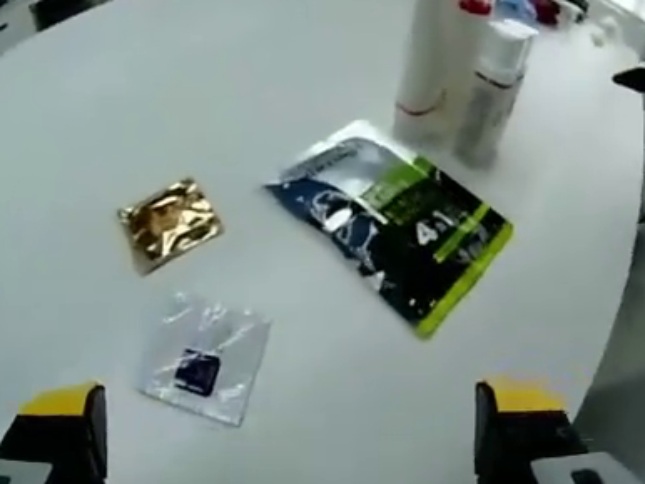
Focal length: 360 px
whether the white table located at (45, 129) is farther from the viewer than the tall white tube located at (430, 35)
Yes.
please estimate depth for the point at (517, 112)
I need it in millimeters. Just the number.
352
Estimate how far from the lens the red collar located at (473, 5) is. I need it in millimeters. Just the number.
212
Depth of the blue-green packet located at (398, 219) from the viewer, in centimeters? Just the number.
23.4
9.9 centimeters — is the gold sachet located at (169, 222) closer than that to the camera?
No.
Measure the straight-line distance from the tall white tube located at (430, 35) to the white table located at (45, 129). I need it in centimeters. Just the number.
40.0
